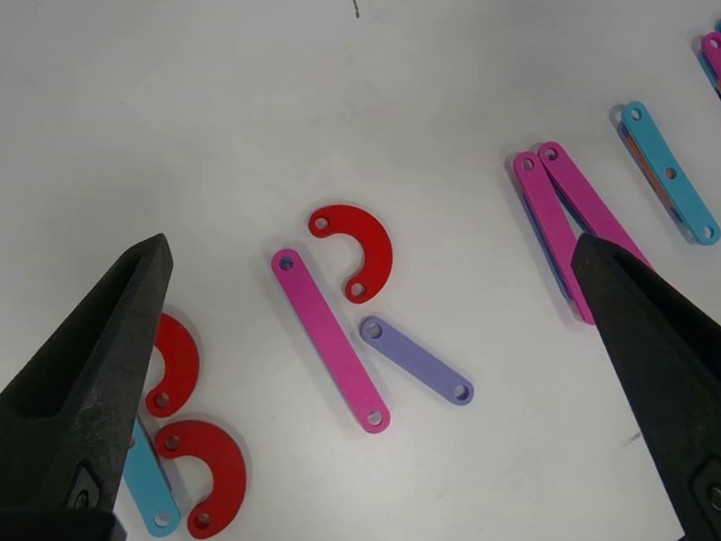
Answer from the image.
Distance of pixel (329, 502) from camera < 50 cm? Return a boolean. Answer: True
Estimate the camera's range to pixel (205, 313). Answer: 33.2 cm.
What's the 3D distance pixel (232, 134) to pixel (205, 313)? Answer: 12.3 cm.
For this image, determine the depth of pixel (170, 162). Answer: 34.2 cm.
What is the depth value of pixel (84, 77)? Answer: 34.1 cm.
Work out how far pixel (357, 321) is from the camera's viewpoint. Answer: 34.8 cm.
